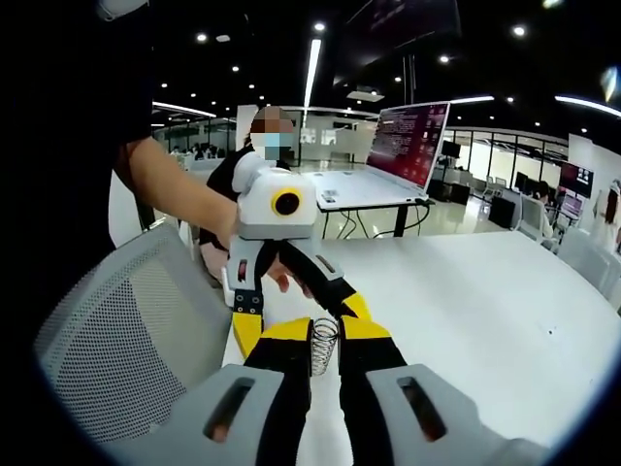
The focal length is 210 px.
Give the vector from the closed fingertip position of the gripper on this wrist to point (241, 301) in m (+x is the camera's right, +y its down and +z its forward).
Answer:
(-0.064, -0.007, 0.018)

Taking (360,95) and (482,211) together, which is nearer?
(482,211)

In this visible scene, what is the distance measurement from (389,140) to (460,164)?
19.640 ft

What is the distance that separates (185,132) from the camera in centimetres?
449.2

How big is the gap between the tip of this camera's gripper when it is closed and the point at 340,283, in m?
0.07

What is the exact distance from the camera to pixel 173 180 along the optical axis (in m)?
0.24

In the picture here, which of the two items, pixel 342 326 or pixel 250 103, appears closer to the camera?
pixel 342 326

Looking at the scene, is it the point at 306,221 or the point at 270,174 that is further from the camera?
the point at 306,221

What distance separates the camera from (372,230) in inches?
100.01

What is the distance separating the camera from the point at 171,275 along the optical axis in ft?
0.67

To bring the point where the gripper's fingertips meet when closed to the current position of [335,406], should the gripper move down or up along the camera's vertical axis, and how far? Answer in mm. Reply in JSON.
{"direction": "down", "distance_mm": 135}

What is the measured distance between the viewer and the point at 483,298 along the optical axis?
1.026 ft

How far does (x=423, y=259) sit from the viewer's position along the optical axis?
1.534 feet

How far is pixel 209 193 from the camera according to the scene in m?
0.25

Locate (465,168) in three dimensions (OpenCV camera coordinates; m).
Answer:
(4.293, -1.790, 4.745)

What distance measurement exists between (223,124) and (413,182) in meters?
5.79

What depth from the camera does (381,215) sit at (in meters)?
3.14

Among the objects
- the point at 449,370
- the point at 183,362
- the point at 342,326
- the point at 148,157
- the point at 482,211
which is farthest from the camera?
the point at 482,211

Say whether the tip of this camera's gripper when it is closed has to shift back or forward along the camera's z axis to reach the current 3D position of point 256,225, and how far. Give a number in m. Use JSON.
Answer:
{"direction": "forward", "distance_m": 0.055}

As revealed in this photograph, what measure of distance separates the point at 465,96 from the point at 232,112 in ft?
19.46

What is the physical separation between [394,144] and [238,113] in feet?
18.13

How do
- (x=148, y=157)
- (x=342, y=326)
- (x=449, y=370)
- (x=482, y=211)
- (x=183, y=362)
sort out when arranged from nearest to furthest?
(x=342, y=326) → (x=183, y=362) → (x=449, y=370) → (x=148, y=157) → (x=482, y=211)

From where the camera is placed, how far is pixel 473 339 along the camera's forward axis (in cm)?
22.8

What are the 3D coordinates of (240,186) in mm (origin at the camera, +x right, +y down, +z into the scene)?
(-77, -41, 187)

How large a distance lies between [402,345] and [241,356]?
0.22m

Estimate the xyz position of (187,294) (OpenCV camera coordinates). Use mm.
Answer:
(-172, 86, 221)

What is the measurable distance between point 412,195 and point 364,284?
0.742ft
